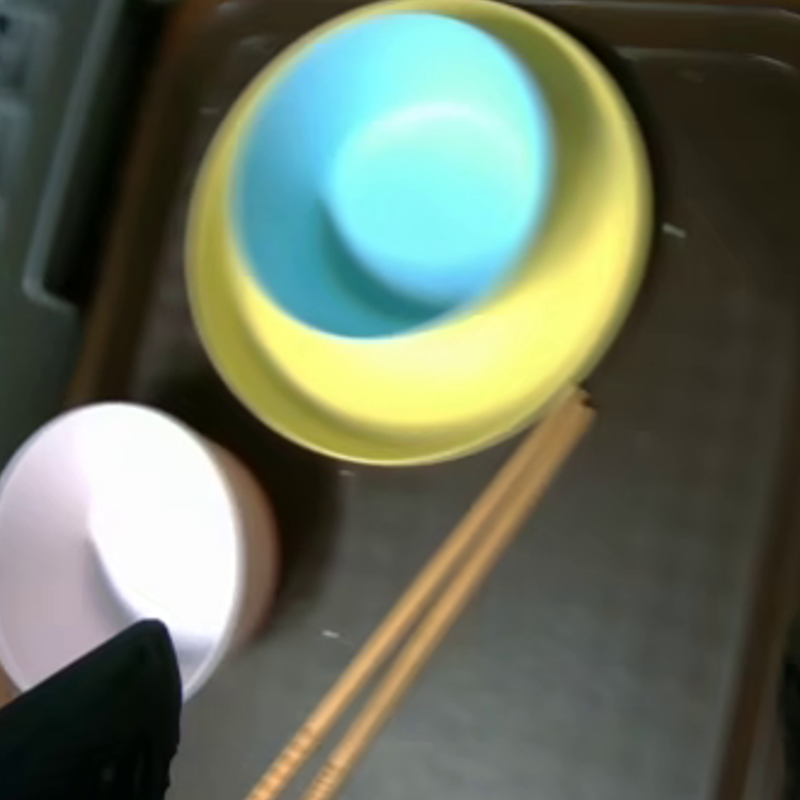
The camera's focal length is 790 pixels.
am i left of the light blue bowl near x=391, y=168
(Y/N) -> N.
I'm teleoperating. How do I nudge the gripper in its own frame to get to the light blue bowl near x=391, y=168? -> Left by 3.1cm, up by 2.3cm, forward by 26.1cm.
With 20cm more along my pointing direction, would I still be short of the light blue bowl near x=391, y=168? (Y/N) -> Y.
